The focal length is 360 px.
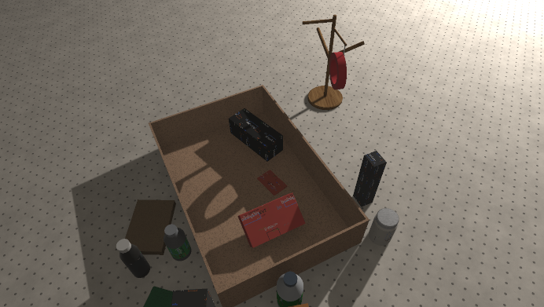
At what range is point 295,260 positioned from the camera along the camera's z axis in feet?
2.718

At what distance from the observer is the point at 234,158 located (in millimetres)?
1163

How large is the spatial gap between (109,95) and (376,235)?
3.662ft

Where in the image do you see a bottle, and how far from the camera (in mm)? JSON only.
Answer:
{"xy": [177, 243], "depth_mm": 872}

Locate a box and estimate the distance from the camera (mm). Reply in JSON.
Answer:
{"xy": [150, 225], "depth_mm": 984}

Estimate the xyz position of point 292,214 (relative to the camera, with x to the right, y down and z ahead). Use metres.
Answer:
(0.056, 0.167, 0.959)

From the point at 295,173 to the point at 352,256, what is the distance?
0.312 metres

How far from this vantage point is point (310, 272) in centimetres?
90.7

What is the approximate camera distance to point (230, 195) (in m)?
1.067

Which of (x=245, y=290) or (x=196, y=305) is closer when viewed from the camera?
(x=196, y=305)

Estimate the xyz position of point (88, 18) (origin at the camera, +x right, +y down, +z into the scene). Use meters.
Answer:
(-0.923, -0.677, 1.800)

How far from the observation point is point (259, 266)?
0.918 meters

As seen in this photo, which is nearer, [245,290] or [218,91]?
[245,290]

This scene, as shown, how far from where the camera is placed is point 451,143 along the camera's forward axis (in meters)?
1.192

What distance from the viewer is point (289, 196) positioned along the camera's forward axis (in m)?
0.966

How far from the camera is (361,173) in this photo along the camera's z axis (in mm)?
969

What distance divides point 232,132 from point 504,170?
0.876 m

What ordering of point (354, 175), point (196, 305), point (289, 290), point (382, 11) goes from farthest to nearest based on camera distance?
point (382, 11) → point (354, 175) → point (289, 290) → point (196, 305)

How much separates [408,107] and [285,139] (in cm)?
48.2
